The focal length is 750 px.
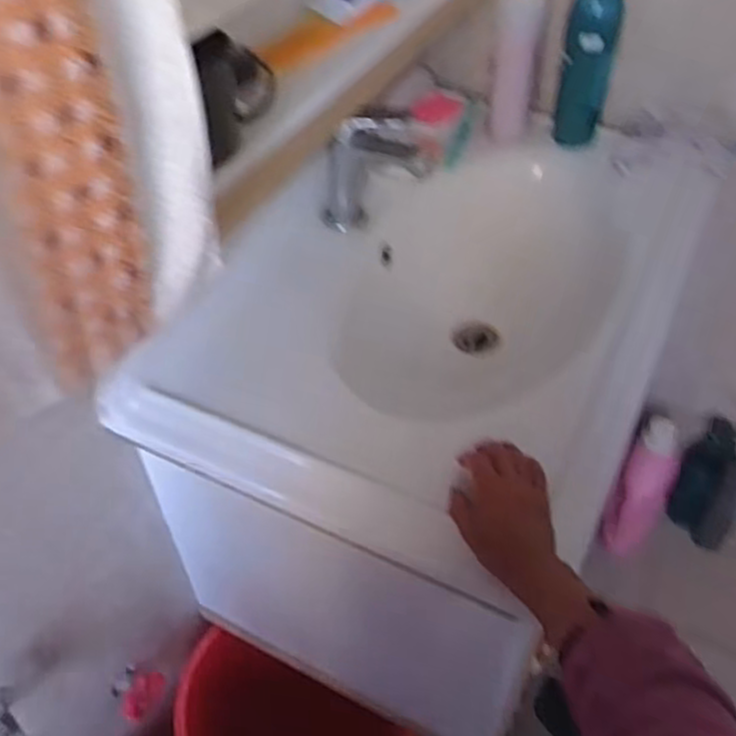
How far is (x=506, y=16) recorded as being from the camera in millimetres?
1023

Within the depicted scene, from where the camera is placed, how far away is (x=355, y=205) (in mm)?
981

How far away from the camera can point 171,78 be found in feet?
1.295

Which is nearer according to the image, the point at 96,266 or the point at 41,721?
the point at 96,266

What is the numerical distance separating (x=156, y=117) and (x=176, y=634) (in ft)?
2.785

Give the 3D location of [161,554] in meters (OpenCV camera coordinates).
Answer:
(-0.277, 0.249, 1.019)

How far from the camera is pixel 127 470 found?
97.3cm

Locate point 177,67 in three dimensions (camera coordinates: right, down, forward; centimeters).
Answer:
(-10.1, -16.0, 39.5)

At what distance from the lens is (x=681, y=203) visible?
96.7cm

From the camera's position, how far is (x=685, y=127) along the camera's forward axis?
103.8 centimetres

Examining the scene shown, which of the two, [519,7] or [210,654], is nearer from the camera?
[519,7]

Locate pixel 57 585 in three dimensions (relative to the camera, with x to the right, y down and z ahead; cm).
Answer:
(-37.5, 26.2, 92.1)

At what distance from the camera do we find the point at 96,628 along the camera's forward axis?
0.965 metres

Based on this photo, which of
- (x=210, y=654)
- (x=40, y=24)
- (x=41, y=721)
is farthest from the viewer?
(x=210, y=654)

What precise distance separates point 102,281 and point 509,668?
25.36 inches

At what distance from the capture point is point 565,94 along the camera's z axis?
1.058m

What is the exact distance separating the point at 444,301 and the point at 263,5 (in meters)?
0.610

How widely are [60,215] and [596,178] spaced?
842 mm

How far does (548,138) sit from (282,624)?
0.785 m

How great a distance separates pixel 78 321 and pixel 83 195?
0.071 m

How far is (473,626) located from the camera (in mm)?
857

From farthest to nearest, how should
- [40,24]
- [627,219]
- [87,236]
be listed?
[627,219] > [87,236] > [40,24]

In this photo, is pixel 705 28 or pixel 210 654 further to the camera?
pixel 210 654
